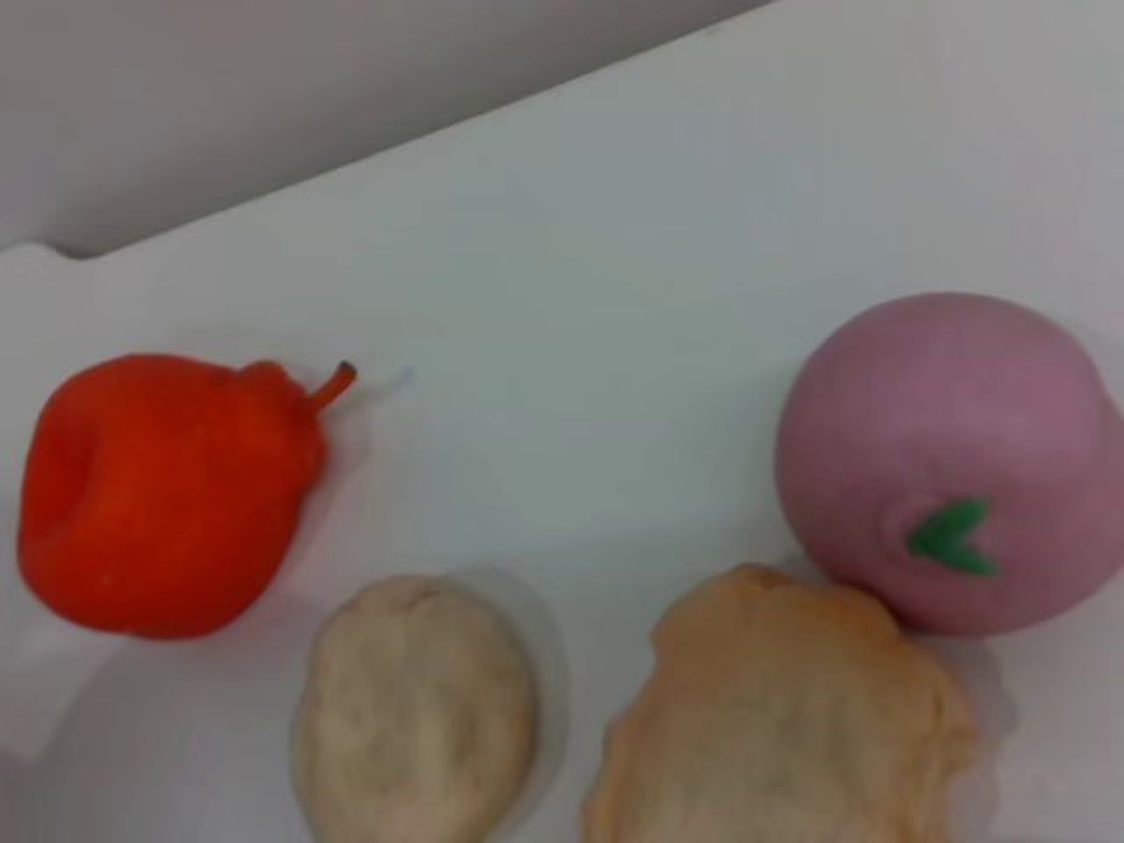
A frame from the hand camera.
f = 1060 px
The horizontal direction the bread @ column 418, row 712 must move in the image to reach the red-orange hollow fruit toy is left.
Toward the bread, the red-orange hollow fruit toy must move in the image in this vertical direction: down.
